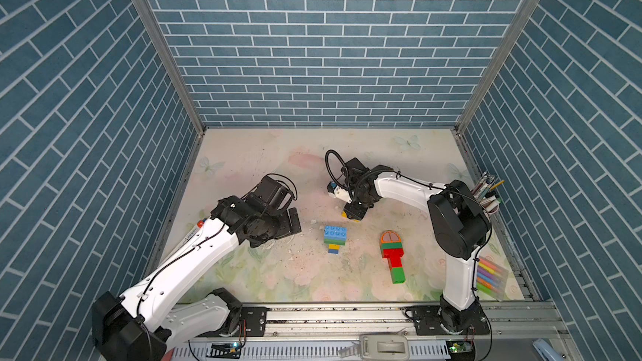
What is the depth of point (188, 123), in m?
1.188
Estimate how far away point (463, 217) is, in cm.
55.1
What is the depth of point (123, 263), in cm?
77.8
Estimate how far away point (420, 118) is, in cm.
124.0
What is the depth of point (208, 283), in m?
0.822
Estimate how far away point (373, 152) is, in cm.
115.4
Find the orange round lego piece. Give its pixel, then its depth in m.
(387, 236), 0.886 m
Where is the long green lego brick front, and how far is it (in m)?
(384, 246), 0.894 m
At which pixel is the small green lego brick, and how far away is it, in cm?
(398, 274), 82.1 cm
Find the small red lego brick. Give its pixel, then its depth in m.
(396, 260), 0.845 m
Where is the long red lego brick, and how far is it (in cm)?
(388, 252), 86.0 cm
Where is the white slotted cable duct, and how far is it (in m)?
(330, 350), 0.717 m
